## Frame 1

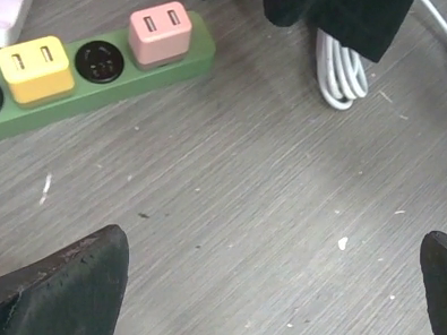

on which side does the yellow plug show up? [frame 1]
left
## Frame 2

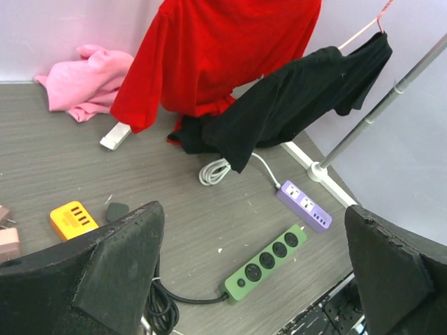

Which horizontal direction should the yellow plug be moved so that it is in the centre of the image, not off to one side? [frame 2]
right
